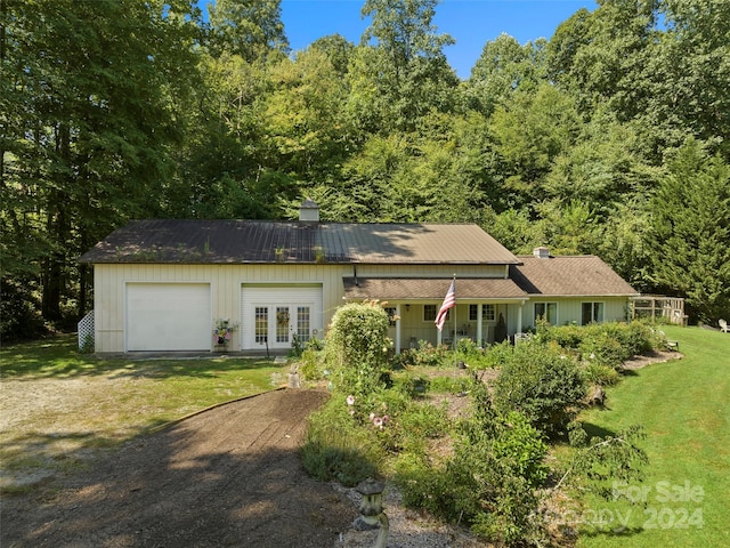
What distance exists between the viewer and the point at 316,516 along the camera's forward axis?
4.87 meters

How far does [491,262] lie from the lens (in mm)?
15992

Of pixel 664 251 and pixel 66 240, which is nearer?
pixel 66 240

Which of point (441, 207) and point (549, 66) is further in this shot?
point (549, 66)

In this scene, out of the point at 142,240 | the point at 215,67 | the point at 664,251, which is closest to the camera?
the point at 142,240

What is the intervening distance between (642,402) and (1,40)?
73.7 feet

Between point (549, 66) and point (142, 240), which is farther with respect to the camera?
point (549, 66)

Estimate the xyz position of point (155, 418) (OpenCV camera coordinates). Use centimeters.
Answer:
(-405, 279, 809)

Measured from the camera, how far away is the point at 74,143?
17.9 m

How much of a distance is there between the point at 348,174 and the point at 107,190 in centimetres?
1428

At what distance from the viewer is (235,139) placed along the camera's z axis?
2669 cm

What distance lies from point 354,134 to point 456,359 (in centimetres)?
2219

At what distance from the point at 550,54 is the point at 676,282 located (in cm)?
3087

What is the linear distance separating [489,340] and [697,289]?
13.8 m

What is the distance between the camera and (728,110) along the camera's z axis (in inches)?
1075

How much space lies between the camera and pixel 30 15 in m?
14.4

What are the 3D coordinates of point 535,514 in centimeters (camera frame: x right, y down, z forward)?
(204, 287, 500)

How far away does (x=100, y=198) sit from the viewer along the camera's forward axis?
1842cm

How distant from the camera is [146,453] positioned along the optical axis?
21.2 ft

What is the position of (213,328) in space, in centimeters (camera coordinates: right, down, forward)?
(-534, 191, 1477)

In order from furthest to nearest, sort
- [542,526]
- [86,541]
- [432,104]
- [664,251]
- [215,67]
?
[432,104], [215,67], [664,251], [542,526], [86,541]

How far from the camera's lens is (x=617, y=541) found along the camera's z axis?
5449 millimetres

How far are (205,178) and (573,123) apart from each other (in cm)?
2758
